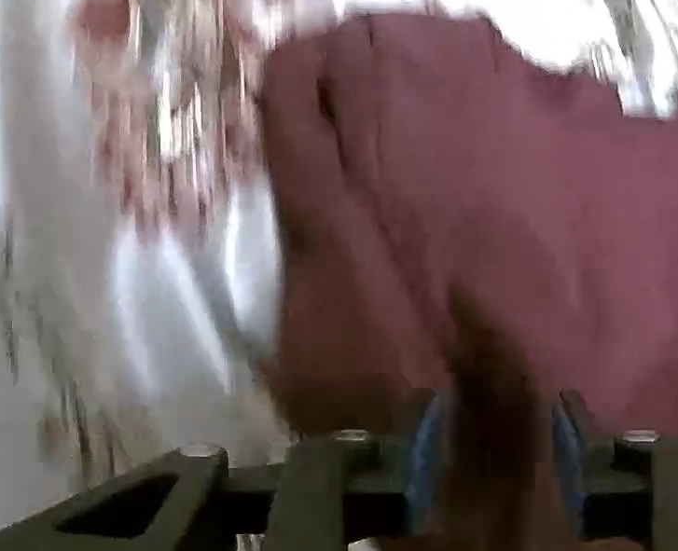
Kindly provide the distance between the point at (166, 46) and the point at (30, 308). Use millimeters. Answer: Approx. 105 mm
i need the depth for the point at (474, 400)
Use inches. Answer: Approx. 9.5 in
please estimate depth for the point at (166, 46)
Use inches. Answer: Approx. 8.8 in
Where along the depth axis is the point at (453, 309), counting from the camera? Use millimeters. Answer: Approx. 255 mm
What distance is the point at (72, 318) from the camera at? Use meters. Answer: Approx. 0.172 m
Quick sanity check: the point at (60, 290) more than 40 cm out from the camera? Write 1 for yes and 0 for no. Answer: 0
